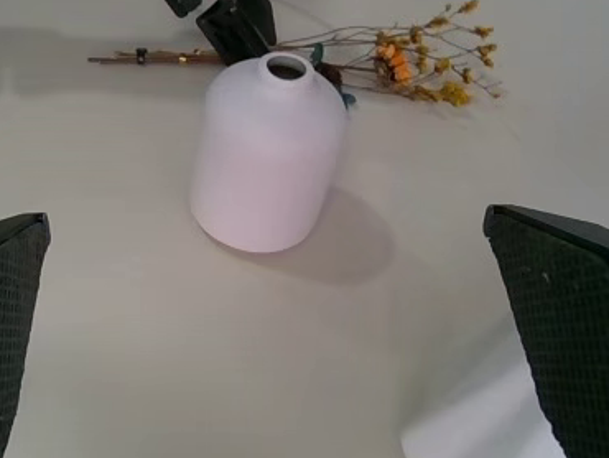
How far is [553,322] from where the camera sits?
90 millimetres

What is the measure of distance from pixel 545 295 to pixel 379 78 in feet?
1.304

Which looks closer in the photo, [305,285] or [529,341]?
[529,341]

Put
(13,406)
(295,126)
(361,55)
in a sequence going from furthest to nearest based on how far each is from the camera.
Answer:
1. (361,55)
2. (295,126)
3. (13,406)

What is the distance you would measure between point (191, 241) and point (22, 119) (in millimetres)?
135

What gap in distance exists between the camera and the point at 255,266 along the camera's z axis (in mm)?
352

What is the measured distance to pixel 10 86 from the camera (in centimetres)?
38.9

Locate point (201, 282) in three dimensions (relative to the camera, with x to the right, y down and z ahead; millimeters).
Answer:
(-54, 28, 337)

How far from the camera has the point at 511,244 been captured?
0.102 meters

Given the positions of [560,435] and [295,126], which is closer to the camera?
[560,435]

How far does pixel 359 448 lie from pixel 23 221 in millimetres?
241

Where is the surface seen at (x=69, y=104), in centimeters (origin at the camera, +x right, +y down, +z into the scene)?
(-14.9, -7.9, 39.2)

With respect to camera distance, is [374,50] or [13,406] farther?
[374,50]

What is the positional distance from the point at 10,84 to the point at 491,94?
34.6cm

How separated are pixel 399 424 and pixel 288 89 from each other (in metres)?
0.164

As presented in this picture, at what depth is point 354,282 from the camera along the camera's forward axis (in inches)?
14.25

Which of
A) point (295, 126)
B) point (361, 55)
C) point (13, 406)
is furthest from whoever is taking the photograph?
point (361, 55)

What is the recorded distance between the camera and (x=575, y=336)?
0.085 meters

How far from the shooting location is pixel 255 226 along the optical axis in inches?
12.85

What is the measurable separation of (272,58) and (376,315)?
145 millimetres

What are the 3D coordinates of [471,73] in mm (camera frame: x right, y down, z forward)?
(127, -120, 508)

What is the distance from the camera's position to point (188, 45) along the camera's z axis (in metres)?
0.453

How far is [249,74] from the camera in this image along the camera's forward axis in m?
0.305
